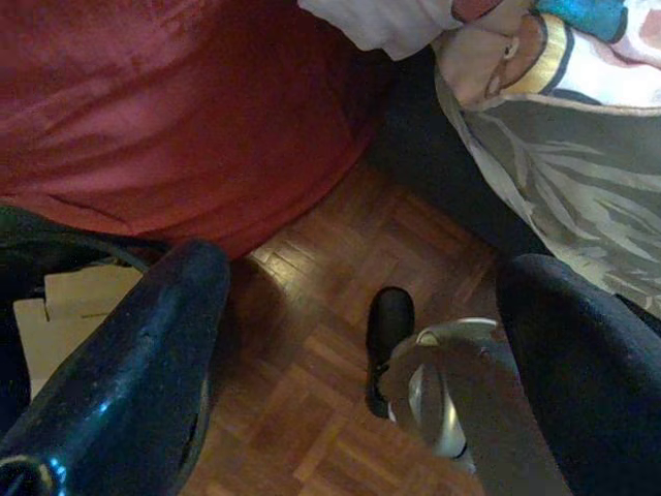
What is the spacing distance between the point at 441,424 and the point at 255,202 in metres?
0.303

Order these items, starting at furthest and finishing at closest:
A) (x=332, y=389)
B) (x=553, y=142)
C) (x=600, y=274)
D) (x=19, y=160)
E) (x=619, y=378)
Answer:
(x=332, y=389)
(x=600, y=274)
(x=553, y=142)
(x=19, y=160)
(x=619, y=378)

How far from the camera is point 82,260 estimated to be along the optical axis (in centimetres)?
45.2

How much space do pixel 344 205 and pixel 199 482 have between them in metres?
0.487

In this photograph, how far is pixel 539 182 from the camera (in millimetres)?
364

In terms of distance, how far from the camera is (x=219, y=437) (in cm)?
64.7

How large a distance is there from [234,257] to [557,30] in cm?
48.1

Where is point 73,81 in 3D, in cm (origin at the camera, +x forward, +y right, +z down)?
(21.4, -13.1, -8.5)

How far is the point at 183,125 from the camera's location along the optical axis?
0.959 ft

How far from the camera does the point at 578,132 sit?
0.295 m

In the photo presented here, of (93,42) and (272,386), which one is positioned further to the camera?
(272,386)

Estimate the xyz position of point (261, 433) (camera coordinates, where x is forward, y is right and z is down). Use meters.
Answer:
(0.646, -0.104, 0.292)

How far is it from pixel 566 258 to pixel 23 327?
0.589 m

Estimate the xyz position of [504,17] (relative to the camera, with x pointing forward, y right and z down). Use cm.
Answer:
(24.2, 10.3, -13.4)

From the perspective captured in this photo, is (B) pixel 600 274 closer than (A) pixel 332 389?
Yes

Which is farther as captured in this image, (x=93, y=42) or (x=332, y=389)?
(x=332, y=389)

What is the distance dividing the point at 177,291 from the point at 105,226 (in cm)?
33.4

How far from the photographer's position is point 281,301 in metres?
0.653

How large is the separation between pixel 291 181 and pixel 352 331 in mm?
269

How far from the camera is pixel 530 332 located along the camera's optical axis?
0.284ft

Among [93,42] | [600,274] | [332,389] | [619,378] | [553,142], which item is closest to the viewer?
[619,378]

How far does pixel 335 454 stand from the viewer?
0.643 meters

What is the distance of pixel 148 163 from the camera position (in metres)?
0.303
